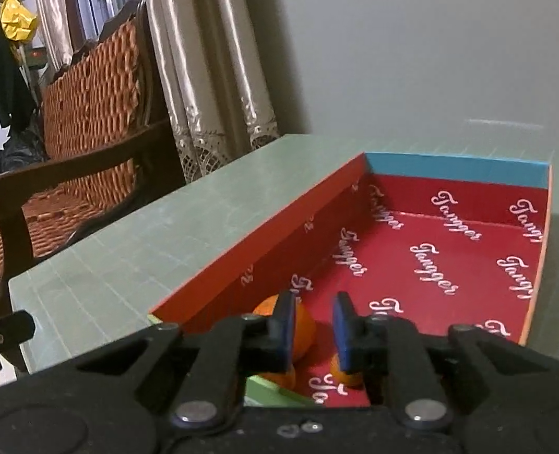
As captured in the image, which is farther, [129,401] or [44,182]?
[44,182]

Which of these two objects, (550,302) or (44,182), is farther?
(44,182)

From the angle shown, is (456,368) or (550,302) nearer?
(456,368)

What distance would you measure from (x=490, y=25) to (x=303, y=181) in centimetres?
33.2

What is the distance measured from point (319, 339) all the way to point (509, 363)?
0.538 feet

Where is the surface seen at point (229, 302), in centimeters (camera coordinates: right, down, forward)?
(-3.0, 4.6, 23.1)

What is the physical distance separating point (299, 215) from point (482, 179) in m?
0.15

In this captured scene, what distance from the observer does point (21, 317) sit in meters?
0.18

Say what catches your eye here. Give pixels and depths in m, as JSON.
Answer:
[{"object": "open cardboard box", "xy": [458, 165], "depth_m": 0.285}]

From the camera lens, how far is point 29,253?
2.179 ft

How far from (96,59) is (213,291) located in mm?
1137

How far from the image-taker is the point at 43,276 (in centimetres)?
39.8

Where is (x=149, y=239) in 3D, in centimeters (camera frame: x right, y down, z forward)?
(-14.6, 1.5, 42.0)

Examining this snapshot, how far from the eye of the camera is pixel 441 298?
22.9cm

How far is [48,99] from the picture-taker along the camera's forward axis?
1744 millimetres

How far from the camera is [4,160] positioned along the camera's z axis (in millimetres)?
1685

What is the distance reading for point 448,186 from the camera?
297 millimetres

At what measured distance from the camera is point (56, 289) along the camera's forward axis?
361 mm
